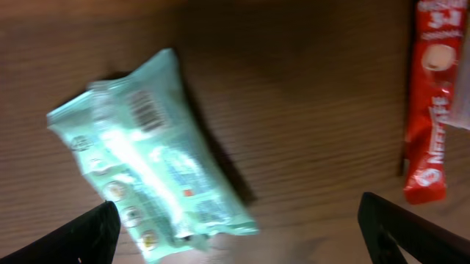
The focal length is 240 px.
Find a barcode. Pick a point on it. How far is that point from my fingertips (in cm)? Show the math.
Where the fingertips would meet: pixel (232, 218), depth ≈ 9.5 cm
Barcode: pixel (145, 113), depth ≈ 13.4 cm
Forward = object depth − fingertip depth = 13.4 − 9.5 = 3.9 cm
Right of the fingertips ≈ -4.9 cm
Down from the fingertips ≈ -4.5 cm
Distance = √(forward² + right² + down²) = √(3.9² + (-4.9)² + (-4.5)²) = 7.7 cm
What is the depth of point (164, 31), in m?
0.145
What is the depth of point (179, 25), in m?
0.145
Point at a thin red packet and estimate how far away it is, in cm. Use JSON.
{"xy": [439, 13], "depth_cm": 14.5}
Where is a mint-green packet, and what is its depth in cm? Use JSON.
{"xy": [137, 127], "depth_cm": 13.4}
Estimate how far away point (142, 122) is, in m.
0.134
